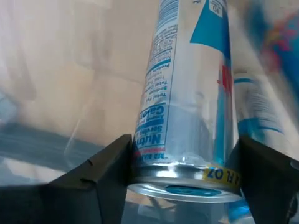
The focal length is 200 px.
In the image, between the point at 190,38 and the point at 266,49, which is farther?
the point at 266,49

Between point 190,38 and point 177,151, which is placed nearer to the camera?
point 177,151

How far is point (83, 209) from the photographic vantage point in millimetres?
55

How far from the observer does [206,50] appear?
0.328ft

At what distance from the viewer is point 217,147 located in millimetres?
80

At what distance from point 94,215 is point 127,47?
0.170m

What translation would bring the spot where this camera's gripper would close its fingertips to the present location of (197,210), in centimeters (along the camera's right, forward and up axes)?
(5.1, 17.3, -12.1)

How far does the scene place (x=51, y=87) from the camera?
0.846 ft

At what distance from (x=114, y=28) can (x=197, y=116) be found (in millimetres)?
145

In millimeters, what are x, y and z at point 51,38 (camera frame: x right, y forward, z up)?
(-100, 213, 75)

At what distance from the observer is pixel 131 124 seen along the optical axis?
276 millimetres

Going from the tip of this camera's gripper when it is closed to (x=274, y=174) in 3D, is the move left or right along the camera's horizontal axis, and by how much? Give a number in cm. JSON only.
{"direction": "right", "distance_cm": 2.7}

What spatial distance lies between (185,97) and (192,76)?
12 mm

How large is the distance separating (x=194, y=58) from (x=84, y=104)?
0.200 metres

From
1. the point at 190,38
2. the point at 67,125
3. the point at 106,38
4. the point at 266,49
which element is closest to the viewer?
the point at 190,38

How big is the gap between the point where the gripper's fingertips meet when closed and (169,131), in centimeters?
2.9

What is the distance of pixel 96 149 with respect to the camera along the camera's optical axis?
1.077ft

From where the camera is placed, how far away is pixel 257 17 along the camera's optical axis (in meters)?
0.161

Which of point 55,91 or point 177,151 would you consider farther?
point 55,91

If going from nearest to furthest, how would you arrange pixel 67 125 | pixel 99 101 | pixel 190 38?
1. pixel 190 38
2. pixel 99 101
3. pixel 67 125

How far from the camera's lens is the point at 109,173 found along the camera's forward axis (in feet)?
0.235

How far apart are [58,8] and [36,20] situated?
2.9 cm

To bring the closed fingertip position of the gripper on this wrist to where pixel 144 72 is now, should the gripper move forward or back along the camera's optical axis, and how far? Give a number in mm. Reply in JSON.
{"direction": "forward", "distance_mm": 110}

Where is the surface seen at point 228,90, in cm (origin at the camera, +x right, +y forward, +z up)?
(3.8, 9.5, 1.0)

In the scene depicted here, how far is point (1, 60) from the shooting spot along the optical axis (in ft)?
0.798

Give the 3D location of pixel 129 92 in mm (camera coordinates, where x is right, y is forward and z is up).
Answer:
(-23, 241, 22)

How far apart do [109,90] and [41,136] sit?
162 millimetres
